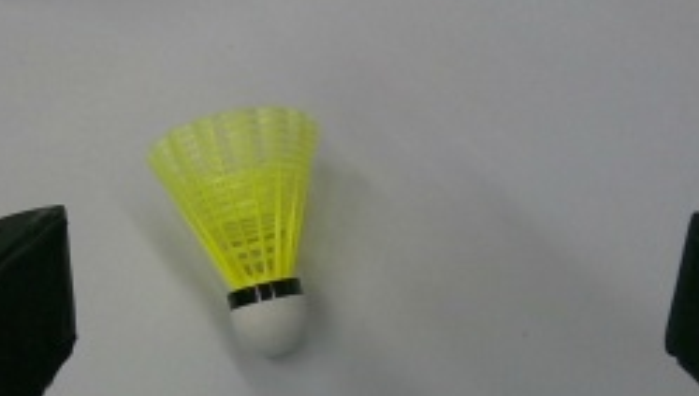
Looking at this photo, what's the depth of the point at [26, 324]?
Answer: 6.3cm.
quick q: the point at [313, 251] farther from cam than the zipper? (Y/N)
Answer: This photo doesn't show any zipper.
